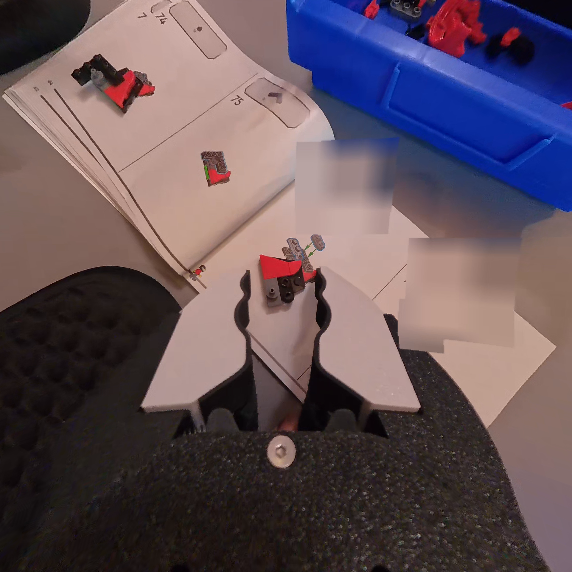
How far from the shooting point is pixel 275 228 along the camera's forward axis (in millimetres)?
155

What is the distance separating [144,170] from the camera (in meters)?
0.157

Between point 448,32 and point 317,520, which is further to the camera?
point 448,32

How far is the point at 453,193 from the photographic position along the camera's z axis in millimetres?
159

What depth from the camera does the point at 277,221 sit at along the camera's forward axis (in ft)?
0.510

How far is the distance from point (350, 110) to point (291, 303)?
14.3 cm

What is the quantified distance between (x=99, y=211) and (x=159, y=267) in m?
0.056

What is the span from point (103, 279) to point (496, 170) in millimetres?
242

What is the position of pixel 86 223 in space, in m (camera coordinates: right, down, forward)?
(-0.130, -0.040, 0.156)

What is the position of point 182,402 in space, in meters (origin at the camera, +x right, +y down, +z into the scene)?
(-0.027, 0.031, 0.063)

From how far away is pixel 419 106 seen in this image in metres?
0.128

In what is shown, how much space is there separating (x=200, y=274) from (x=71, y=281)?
6.8 centimetres

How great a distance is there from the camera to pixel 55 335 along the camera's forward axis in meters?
0.127

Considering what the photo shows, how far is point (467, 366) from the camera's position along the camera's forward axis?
14.1cm

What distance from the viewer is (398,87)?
0.125 metres

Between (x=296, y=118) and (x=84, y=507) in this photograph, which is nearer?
(x=84, y=507)

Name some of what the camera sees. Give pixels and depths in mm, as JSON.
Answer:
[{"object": "red-and-black Lego assembly", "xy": [111, 82], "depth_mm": 161}, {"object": "blue bin", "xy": [433, 117], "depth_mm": 129}, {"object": "open instruction booklet", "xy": [173, 198], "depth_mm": 147}]

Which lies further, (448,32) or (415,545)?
(448,32)
